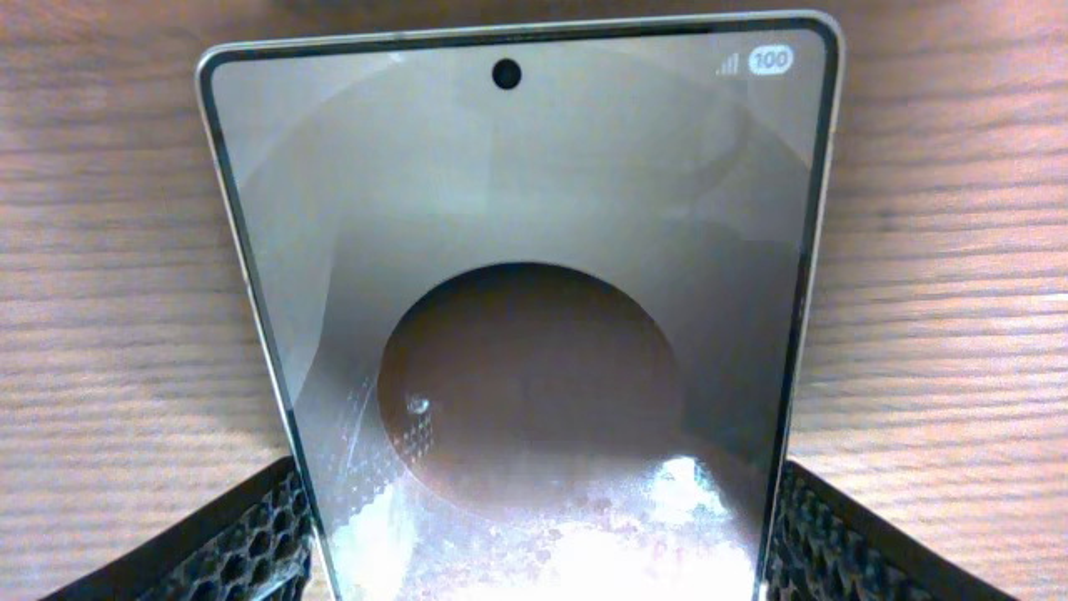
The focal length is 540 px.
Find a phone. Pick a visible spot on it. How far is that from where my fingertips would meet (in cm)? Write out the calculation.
Where the fingertips would meet: at (532, 494), depth ≈ 9.5 cm
Phone: at (524, 192), depth ≈ 7.7 cm
Forward = object depth − fingertip depth = 7.7 − 9.5 = -1.8 cm
Right of the fingertips ≈ -0.1 cm
Down from the fingertips ≈ -4.9 cm
Distance = √(forward² + right² + down²) = √((-1.8)² + (-0.1)² + (-4.9)²) = 5.2 cm
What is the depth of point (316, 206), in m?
0.078
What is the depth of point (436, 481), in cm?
9.6
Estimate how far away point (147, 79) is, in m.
0.077
